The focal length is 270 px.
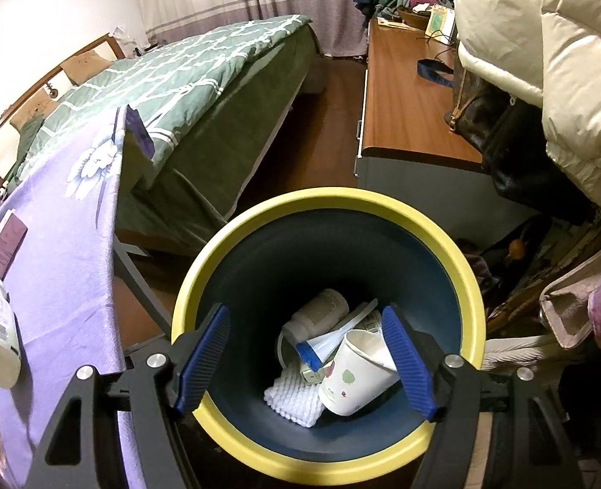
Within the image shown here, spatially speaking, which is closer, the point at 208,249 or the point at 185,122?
the point at 208,249

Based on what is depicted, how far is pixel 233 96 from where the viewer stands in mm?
787

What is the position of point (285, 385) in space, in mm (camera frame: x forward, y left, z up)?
(269, 17, -160)

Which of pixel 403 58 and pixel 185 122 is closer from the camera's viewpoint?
pixel 185 122

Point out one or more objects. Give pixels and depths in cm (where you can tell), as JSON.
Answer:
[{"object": "white foam net", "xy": [294, 399]}, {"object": "paper cup", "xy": [359, 373], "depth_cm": 23.3}, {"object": "white bottle", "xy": [320, 309], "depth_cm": 32.4}, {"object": "wooden desk", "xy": [411, 101], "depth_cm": 54.0}, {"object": "green quilt", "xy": [169, 80], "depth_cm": 89.3}, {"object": "yellow-rimmed blue bin", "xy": [329, 196], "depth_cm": 23.1}]

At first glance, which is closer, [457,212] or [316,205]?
[316,205]

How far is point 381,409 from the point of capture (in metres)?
0.243

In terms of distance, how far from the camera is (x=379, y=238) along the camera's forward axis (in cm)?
24.0

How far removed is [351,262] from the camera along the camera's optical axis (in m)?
0.274

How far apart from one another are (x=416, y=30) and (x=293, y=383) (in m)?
1.690

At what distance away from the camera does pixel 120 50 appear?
1.787 m

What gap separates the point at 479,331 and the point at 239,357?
0.218 m

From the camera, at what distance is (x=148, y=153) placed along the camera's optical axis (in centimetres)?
44.4

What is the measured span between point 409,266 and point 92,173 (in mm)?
369

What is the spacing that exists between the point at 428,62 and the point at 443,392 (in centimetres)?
91.4

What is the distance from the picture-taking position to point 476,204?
0.473 meters

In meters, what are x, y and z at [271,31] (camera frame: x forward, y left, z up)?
(1.118, 0.167, 1.182)

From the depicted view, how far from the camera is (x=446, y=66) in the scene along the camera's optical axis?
25.28 inches
